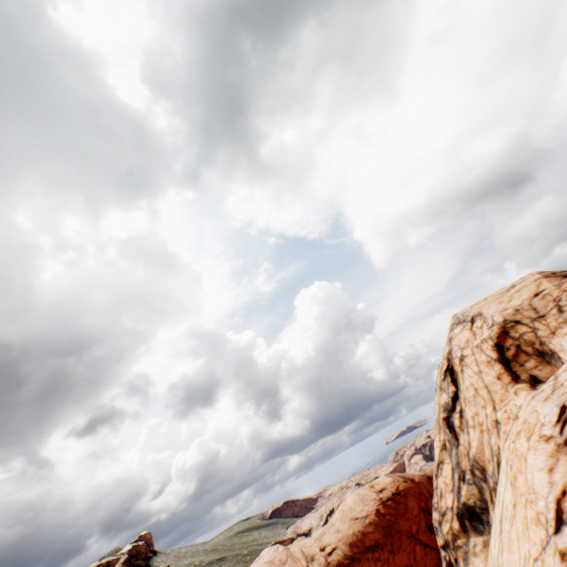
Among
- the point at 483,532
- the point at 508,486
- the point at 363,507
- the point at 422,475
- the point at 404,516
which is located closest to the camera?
the point at 508,486

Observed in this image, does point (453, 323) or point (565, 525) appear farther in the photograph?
point (453, 323)

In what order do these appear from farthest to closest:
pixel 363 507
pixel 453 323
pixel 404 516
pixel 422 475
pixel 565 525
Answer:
pixel 422 475 → pixel 363 507 → pixel 404 516 → pixel 453 323 → pixel 565 525

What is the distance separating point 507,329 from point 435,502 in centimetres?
978

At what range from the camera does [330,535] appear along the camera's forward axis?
19.1m

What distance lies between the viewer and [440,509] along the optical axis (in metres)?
13.8

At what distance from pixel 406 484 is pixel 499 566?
11.6m

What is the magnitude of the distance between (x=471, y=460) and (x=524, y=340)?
5.68 meters

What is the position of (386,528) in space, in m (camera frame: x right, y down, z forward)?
(6.40, 15.19, 17.58)

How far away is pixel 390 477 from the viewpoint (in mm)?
20703

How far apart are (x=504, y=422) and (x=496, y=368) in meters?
1.97

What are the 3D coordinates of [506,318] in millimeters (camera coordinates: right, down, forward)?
(9087, 1427, 11562)

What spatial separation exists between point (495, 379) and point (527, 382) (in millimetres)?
1125

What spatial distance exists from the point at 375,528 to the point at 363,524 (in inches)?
29.7

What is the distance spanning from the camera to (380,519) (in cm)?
1803

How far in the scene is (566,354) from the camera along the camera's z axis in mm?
9109

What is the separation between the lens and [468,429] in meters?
12.8

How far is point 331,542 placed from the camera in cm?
1839

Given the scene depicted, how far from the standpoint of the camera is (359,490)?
2077cm

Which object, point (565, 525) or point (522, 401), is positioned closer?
point (565, 525)

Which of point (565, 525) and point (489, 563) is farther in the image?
point (489, 563)

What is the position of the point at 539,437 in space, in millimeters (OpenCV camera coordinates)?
(7146, 4297, 7926)

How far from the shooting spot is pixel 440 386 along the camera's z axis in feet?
49.9
